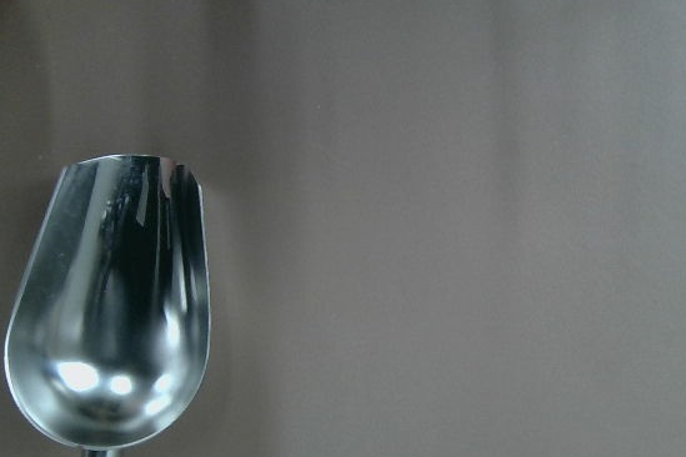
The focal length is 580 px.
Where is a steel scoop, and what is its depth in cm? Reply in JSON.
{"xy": [106, 340], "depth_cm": 29.0}
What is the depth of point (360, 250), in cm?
32.0
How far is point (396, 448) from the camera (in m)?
0.333
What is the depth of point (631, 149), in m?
0.321
